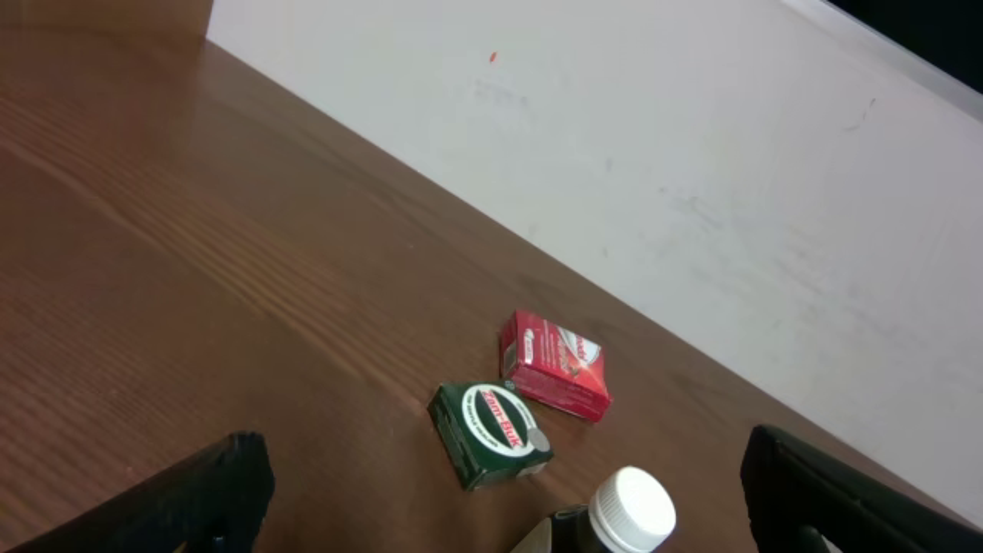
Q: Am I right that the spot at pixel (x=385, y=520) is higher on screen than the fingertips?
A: No.
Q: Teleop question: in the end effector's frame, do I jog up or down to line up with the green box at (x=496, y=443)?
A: To aim directly at the green box at (x=496, y=443), the end effector must shift, in its own frame, down.
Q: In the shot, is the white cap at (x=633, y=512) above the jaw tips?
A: No.
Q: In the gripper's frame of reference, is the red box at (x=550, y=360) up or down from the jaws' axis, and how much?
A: In the tool frame, the vertical correction needed to align with the red box at (x=550, y=360) is 154 mm down.
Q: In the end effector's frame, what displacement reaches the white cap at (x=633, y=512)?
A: Should be 53 mm right, 94 mm down and 62 mm forward.
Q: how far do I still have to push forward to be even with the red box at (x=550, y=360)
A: 246 mm in the pointing direction.
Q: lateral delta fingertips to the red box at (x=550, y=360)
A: Best guess: 41 mm right.
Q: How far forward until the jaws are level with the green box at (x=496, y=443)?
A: About 156 mm, forward only.
